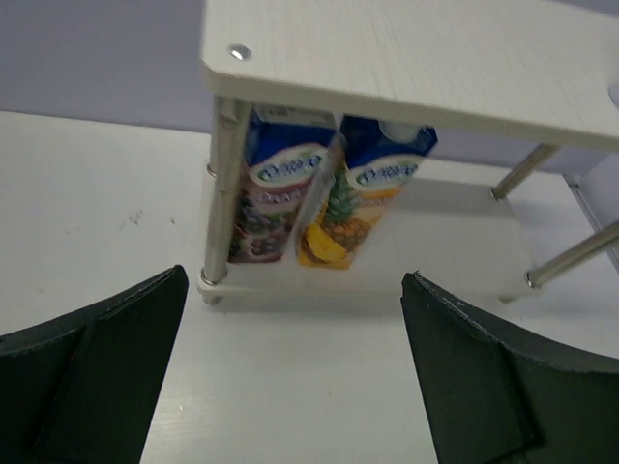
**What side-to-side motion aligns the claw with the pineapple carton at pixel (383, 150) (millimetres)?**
64 millimetres to the right

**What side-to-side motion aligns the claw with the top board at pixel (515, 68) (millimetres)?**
159 millimetres to the right

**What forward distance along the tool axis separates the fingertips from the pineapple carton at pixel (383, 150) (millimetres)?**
164 millimetres

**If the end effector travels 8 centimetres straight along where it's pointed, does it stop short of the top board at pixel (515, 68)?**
Yes

